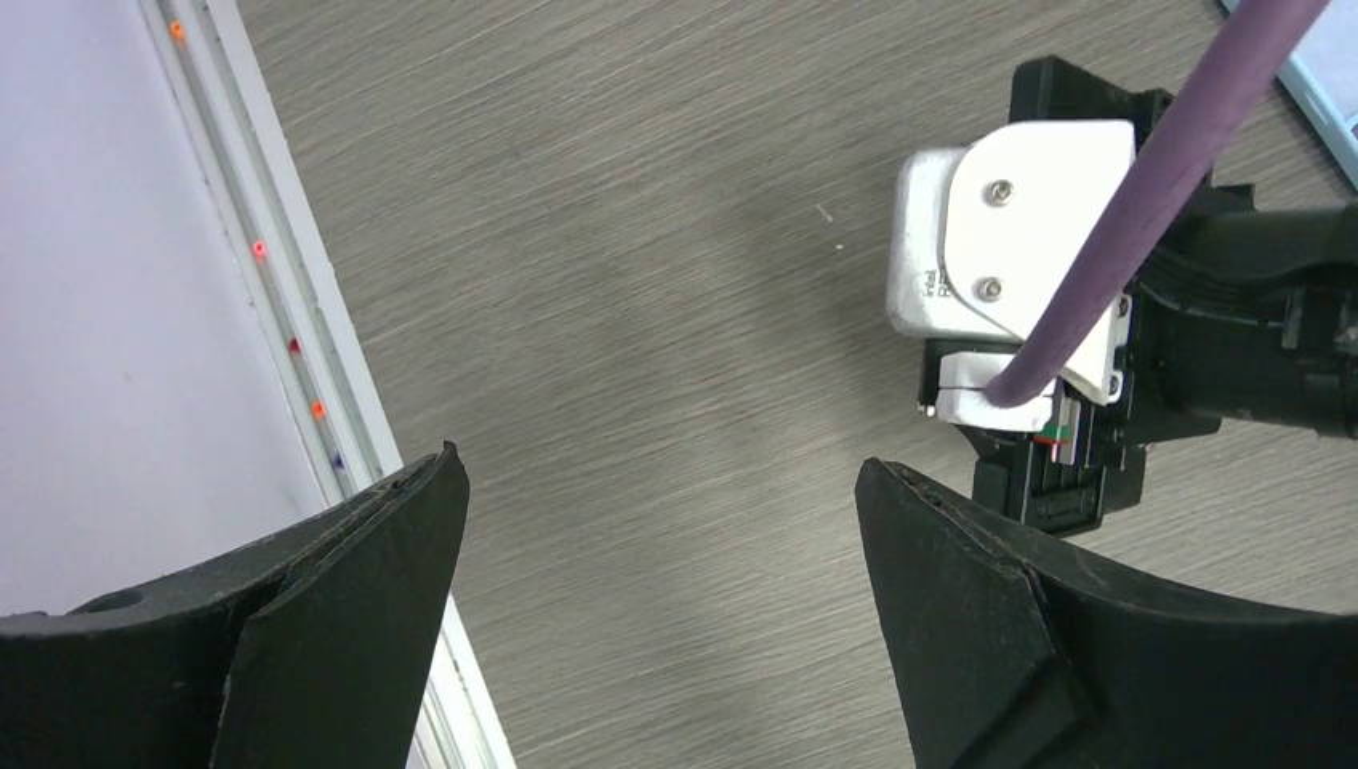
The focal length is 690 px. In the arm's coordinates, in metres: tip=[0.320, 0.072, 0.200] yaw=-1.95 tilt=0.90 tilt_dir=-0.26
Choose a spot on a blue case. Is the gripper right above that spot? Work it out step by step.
Blue case: at (1317, 76)
Spot straight below the gripper: (726, 432)
Offset right in the image ≈ 0.256 m
Offset up in the image ≈ 0.156 m
Image right, in the arm's axes = (cos(yaw), sin(yaw)) = (cos(-1.95), sin(-1.95)) = (-0.370, -0.929)
Image up, in the arm's axes = (-sin(yaw), cos(yaw)) = (0.929, -0.370)
Move = offset right * image right + offset up * image up = 0.256 * (-0.370, -0.929) + 0.156 * (0.929, -0.370) = (0.050, -0.296) m
Target = tip + move = (0.320, 0.072) + (0.050, -0.296) = (0.370, -0.224) m
Length of the move = sqrt(0.050^2 + (-0.296)^2) = 0.300 m
Lined up (within 0.02 m)? 0.300 >= 0.02, so no
